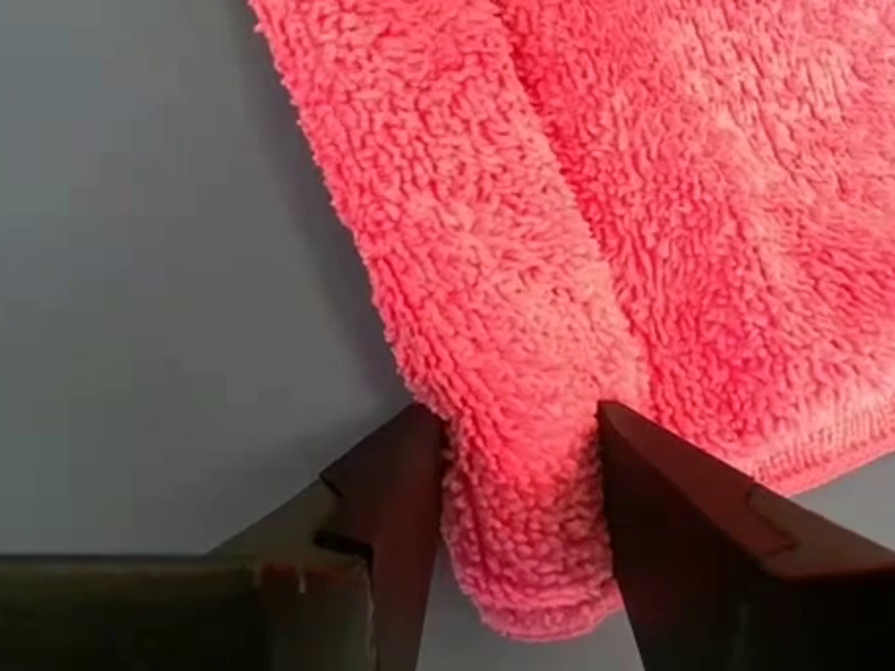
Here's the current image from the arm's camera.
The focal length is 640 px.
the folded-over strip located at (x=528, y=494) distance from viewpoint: 9.9 centimetres
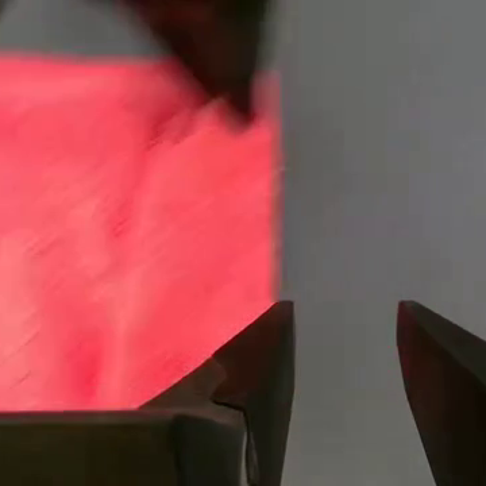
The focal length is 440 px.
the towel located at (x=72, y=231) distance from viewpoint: 17.5 centimetres
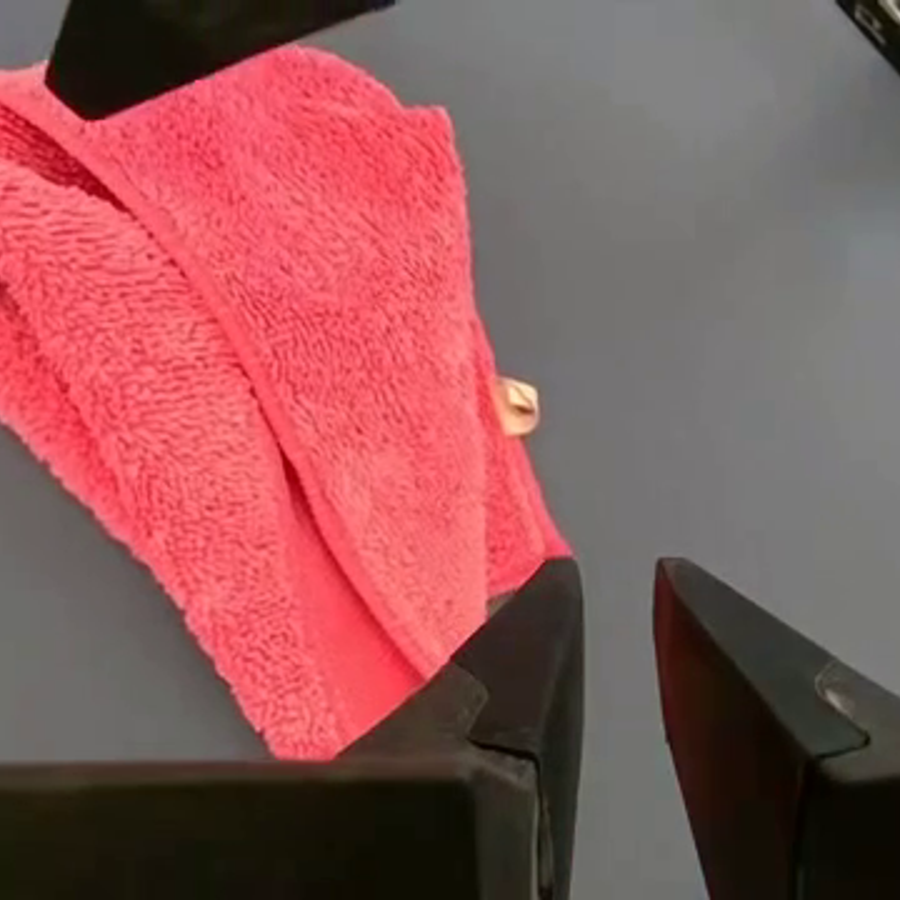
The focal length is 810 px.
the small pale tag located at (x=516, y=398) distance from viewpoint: 27.8 centimetres
